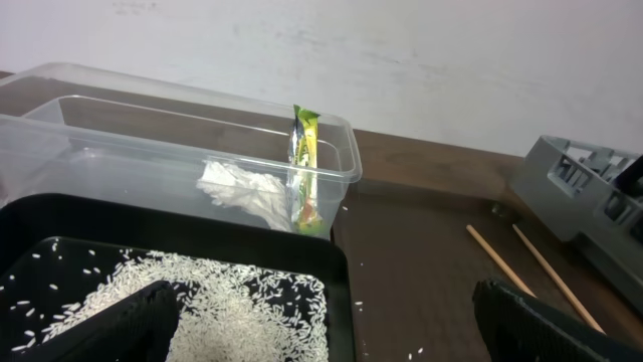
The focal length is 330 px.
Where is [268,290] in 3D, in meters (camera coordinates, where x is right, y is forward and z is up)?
(-0.048, 0.282, -0.094)

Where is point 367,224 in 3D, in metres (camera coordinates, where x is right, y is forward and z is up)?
(0.051, 0.393, -0.052)

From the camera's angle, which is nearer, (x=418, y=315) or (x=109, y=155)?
(x=109, y=155)

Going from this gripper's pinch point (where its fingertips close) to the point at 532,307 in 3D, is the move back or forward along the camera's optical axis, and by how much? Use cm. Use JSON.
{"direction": "back", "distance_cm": 2.4}

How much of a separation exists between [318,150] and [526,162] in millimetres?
396

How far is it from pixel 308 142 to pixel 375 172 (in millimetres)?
205

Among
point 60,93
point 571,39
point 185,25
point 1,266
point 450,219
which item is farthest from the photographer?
point 571,39

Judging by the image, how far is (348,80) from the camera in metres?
0.581

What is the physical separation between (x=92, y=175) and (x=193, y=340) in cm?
15.7

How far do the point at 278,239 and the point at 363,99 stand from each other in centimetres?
39.2

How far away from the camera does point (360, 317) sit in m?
0.284

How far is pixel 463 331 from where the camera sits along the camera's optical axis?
29.6cm

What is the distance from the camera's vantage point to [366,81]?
586 millimetres

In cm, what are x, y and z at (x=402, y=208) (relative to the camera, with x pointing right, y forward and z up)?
(10.5, 43.9, -3.7)

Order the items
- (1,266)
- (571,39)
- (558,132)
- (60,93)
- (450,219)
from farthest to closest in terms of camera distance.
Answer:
1. (558,132)
2. (571,39)
3. (450,219)
4. (60,93)
5. (1,266)

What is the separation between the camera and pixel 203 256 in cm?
29.4

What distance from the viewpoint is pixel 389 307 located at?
11.80 inches

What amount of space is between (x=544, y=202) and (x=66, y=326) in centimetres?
60.0

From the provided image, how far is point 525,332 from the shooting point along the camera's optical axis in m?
0.070

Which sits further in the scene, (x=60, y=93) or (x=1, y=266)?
(x=60, y=93)

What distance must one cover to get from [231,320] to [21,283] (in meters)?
0.154

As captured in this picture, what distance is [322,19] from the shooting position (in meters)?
0.520

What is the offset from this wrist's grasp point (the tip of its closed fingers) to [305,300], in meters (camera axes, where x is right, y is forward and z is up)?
(-0.015, 0.187, -0.069)

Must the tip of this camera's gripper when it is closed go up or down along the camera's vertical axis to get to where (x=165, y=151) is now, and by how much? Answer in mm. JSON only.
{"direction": "up", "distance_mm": 57}

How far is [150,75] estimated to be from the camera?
1.746ft

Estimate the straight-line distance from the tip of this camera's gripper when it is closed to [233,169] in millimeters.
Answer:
190
